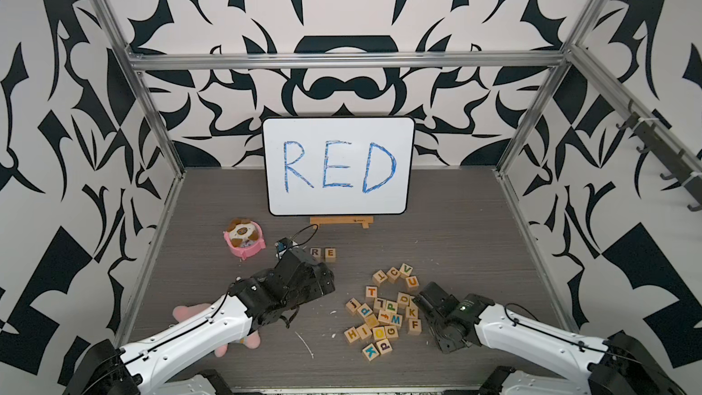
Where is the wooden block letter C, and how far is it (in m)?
(393, 274), 0.938 m
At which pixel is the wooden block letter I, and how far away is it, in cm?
(364, 332), 84.2 cm
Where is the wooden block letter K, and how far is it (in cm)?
(371, 351), 81.1 cm
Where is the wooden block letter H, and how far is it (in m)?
(351, 333), 0.840 m
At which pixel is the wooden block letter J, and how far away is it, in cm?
(354, 304), 88.6 cm
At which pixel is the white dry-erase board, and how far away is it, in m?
(313, 165), 0.971 m
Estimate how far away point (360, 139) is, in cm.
94.6
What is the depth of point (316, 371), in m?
0.814
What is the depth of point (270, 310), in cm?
57.2
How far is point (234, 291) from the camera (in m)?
0.569
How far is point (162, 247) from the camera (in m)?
1.037
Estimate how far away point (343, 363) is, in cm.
82.6
